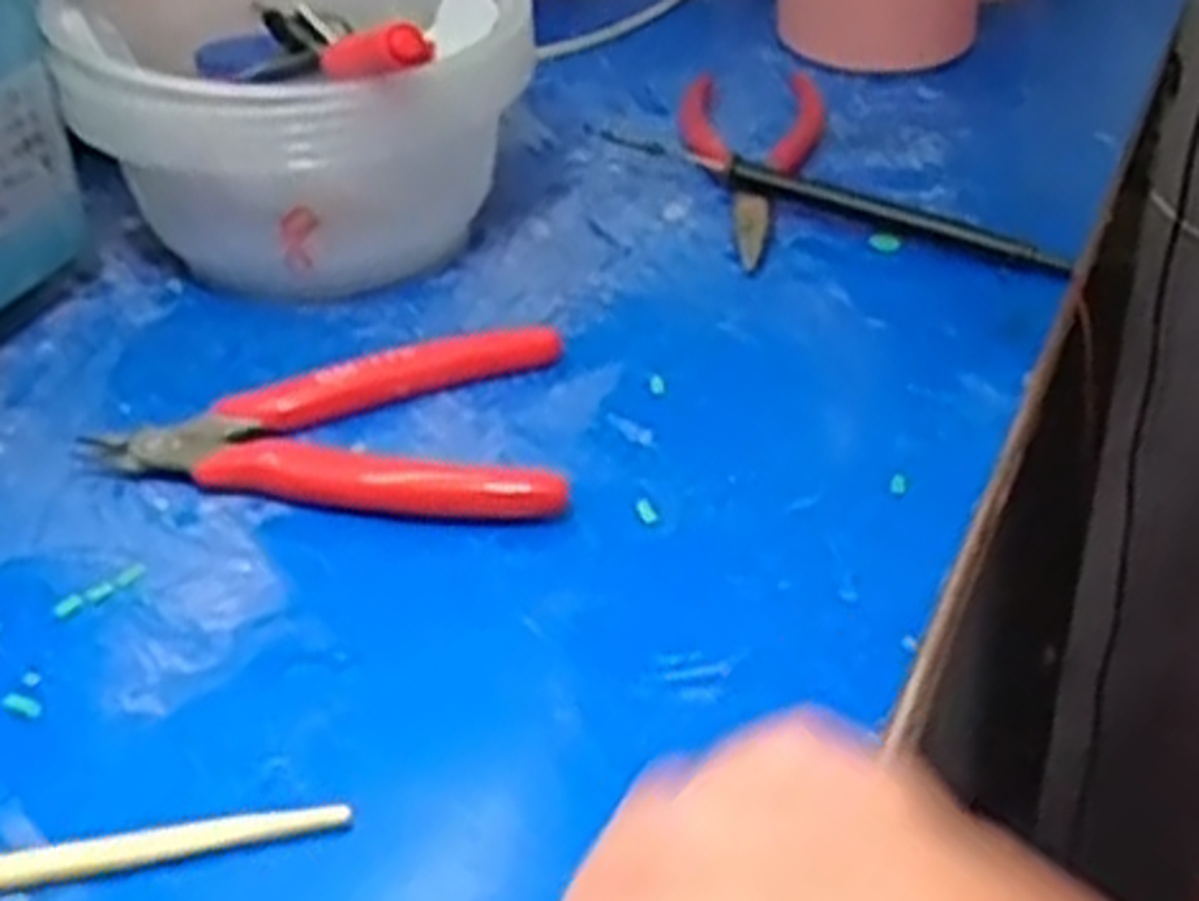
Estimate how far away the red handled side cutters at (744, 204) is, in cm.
54.5
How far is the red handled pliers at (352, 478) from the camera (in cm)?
42.6
